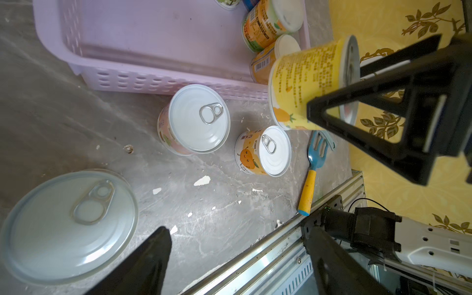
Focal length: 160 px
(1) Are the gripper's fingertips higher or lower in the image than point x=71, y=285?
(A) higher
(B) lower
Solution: (A)
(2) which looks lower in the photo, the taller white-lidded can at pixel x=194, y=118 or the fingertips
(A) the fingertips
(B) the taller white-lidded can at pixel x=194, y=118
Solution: (A)
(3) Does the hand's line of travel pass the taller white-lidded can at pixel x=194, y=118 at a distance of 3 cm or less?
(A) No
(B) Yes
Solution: (A)
